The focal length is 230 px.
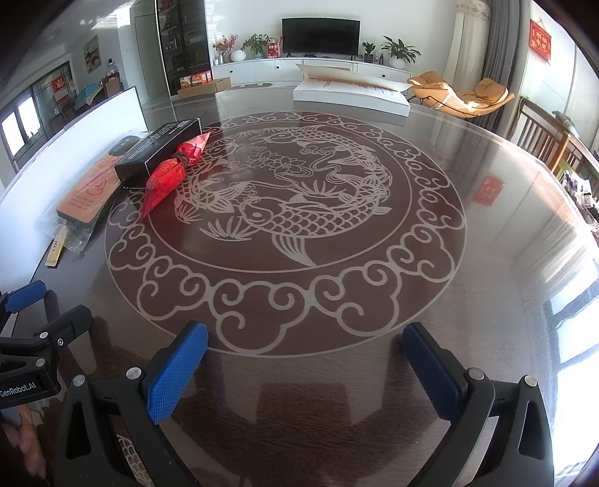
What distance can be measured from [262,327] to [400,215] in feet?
0.420

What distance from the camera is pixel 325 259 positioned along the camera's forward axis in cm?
14.1

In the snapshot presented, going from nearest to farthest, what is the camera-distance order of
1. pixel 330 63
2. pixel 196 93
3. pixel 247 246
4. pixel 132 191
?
pixel 247 246
pixel 132 191
pixel 330 63
pixel 196 93

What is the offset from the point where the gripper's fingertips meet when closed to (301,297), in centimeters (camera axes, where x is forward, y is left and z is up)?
(-0.3, 0.2, 1.4)

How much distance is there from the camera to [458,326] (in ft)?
0.370

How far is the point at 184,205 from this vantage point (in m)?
0.174

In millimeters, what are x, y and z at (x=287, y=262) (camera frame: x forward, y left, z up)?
(140, 10, -3)

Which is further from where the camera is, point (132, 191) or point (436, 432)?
point (132, 191)

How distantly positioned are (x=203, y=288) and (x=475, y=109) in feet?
7.091

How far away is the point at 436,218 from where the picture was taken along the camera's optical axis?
0.165m

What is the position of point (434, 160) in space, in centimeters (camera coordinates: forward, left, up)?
(22.5, -15.6, 11.5)

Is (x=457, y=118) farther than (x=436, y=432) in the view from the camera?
Yes

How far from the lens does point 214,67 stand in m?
2.034

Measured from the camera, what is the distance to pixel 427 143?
25.4 centimetres

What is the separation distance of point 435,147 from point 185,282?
0.327 m

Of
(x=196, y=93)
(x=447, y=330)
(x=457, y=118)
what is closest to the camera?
(x=447, y=330)

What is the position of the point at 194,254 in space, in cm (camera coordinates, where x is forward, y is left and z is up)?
(14.3, 7.4, 0.2)

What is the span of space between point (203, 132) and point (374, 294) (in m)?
0.304

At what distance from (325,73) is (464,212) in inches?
14.79

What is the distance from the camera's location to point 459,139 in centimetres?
28.5

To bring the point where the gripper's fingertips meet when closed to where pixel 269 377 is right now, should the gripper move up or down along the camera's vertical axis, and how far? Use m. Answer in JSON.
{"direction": "down", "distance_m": 0.022}

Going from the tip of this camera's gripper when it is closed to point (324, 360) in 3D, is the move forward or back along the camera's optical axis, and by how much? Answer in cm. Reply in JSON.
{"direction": "back", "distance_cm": 2.3}

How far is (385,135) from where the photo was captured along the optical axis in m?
0.256

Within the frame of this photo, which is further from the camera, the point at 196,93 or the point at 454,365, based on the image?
the point at 196,93

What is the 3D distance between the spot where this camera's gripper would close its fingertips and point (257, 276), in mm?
38

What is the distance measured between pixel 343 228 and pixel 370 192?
50 millimetres

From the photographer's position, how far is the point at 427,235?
0.507 feet
